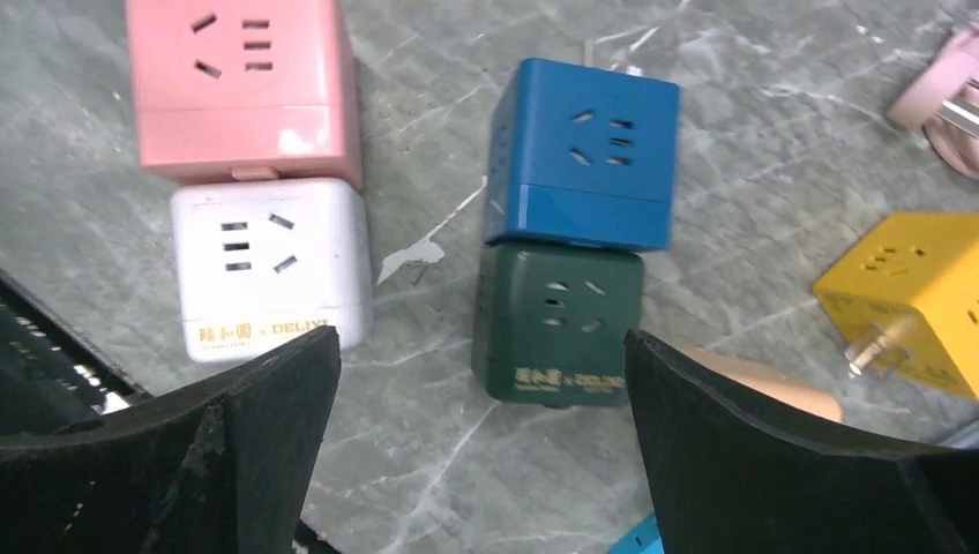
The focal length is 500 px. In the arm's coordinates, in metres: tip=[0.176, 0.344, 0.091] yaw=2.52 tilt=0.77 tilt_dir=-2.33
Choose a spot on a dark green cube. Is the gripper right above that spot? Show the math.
Dark green cube: at (559, 293)
Where the gripper would land: (462, 296)
Error right in the image ≈ 0.031 m
Error up in the image ≈ 0.009 m
Image right, in the arm's axes = (cos(yaw), sin(yaw)) = (cos(2.52), sin(2.52)) = (-0.813, 0.582)
Image up, in the arm's axes = (-sin(yaw), cos(yaw)) = (-0.582, -0.813)
Move = error right * image right + error up * image up = 0.031 * (-0.813, 0.582) + 0.009 * (-0.582, -0.813) = (-0.030, 0.011) m
Goal = tip + move = (0.176, 0.344) + (-0.030, 0.011) = (0.146, 0.355) m
Distance to move = sqrt((-0.030)^2 + 0.011^2) = 0.032 m
Lined up (within 0.02 m)? 0.032 >= 0.02, so no
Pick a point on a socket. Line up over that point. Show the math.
Socket: at (895, 293)
Where the gripper would land: (462, 296)
Error right in the image ≈ 0.186 m
Error up in the image ≈ 0.003 m
Image right, in the arm's axes = (cos(yaw), sin(yaw)) = (cos(2.52), sin(2.52)) = (-0.813, 0.582)
Image up, in the arm's axes = (-sin(yaw), cos(yaw)) = (-0.582, -0.813)
Move = error right * image right + error up * image up = 0.186 * (-0.813, 0.582) + 0.003 * (-0.582, -0.813) = (-0.153, 0.106) m
Goal = tip + move = (0.176, 0.344) + (-0.153, 0.106) = (0.023, 0.450) m
Distance to move = sqrt((-0.153)^2 + 0.106^2) = 0.186 m
Lined up already (within 0.02 m)? 0.186 >= 0.02, so no
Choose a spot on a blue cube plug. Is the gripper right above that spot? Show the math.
Blue cube plug: at (585, 120)
Where the gripper would land: (462, 296)
Error right in the image ≈ 0.038 m
Error up in the image ≈ 0.068 m
Image right, in the arm's axes = (cos(yaw), sin(yaw)) = (cos(2.52), sin(2.52)) = (-0.813, 0.582)
Image up, in the arm's axes = (-sin(yaw), cos(yaw)) = (-0.582, -0.813)
Move = error right * image right + error up * image up = 0.038 * (-0.813, 0.582) + 0.068 * (-0.582, -0.813) = (-0.070, -0.033) m
Goal = tip + move = (0.176, 0.344) + (-0.070, -0.033) = (0.106, 0.311) m
Distance to move = sqrt((-0.070)^2 + (-0.033)^2) = 0.077 m
Lined up (within 0.02 m)? 0.077 >= 0.02, so no
